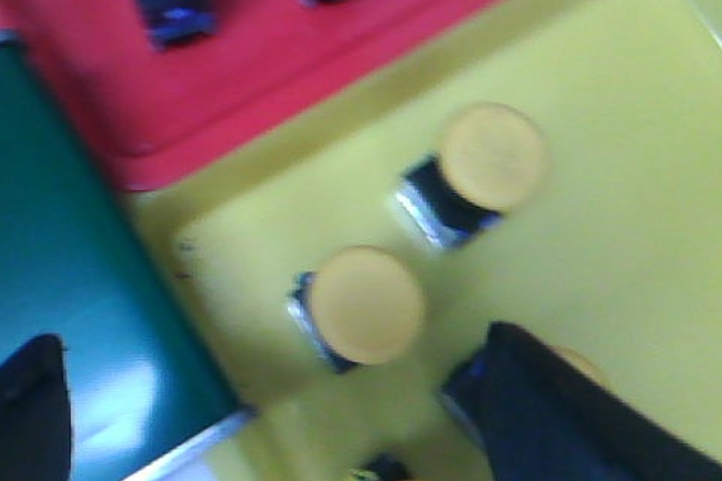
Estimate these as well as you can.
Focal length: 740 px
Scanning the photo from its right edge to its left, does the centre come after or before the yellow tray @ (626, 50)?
after
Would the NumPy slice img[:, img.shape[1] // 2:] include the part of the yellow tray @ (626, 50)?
yes
